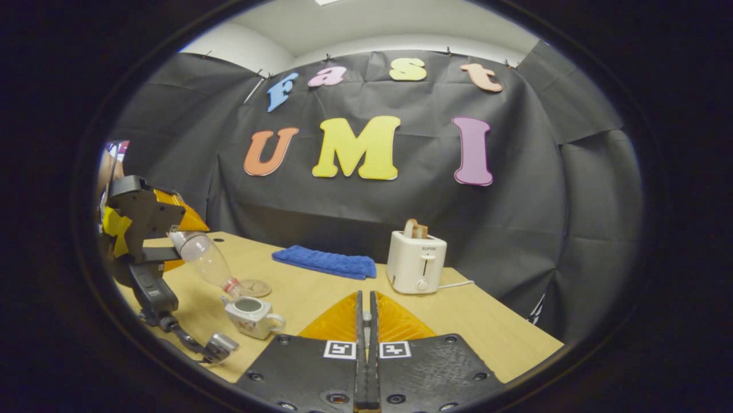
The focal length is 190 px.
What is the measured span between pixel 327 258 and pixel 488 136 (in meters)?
0.849

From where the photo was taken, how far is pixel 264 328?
0.199 m

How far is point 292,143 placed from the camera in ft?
2.583

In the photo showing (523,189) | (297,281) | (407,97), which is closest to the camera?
(297,281)

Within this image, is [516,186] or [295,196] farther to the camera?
[295,196]

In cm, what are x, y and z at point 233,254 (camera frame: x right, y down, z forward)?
(-48.7, 12.9, 56.6)

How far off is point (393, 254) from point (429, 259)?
15.0cm

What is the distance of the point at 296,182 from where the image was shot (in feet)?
2.558

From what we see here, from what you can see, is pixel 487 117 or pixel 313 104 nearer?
pixel 487 117

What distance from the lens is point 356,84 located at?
72.6cm

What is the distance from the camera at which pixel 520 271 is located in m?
0.558

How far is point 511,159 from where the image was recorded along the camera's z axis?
54.9cm

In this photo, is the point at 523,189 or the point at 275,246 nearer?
the point at 523,189

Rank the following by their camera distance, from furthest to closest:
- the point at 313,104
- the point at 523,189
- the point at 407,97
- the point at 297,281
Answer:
the point at 313,104, the point at 407,97, the point at 523,189, the point at 297,281

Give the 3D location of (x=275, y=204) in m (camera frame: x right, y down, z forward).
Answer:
(-0.411, -0.101, 0.795)

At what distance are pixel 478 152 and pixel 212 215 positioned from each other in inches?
53.86

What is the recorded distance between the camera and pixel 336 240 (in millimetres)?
763

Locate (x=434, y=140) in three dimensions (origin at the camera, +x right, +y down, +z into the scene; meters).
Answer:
(0.271, -0.368, 0.635)

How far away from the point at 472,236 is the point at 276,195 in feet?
2.802

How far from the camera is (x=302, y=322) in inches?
11.08

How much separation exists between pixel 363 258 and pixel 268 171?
2.093ft

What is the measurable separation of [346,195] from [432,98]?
0.636 metres

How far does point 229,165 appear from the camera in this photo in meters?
0.783
